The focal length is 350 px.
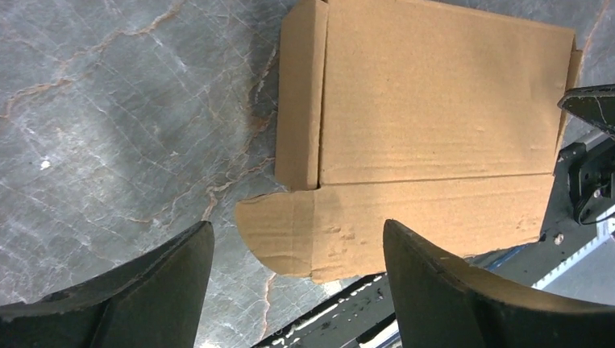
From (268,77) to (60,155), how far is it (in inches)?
4.43

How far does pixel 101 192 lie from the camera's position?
176 mm

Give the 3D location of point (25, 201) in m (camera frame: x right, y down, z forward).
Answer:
(-0.135, 0.013, 0.163)

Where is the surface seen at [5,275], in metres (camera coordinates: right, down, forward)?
(-0.148, 0.050, 0.165)

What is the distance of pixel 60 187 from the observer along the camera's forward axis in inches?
6.60

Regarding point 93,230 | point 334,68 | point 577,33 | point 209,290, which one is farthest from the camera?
point 577,33

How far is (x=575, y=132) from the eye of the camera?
0.325 m

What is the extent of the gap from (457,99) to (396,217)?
7.1cm

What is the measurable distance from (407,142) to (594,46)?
0.256 m

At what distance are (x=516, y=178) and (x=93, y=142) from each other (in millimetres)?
242

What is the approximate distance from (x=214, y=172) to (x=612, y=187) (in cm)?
38.7

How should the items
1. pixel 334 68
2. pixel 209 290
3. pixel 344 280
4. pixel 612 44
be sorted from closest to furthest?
pixel 334 68 < pixel 209 290 < pixel 344 280 < pixel 612 44

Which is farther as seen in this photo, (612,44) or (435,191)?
(612,44)

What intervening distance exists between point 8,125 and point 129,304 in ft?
0.448

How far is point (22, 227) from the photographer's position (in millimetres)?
164

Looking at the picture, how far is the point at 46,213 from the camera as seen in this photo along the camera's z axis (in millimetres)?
167

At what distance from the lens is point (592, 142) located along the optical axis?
1.112ft

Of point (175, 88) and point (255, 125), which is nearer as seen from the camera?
point (175, 88)

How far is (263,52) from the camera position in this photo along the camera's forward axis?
19.5 cm

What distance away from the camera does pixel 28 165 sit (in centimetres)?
16.1

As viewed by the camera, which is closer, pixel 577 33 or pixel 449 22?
pixel 449 22

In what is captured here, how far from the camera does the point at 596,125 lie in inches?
7.26

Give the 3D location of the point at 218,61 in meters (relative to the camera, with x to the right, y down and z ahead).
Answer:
(-0.047, -0.060, 0.186)
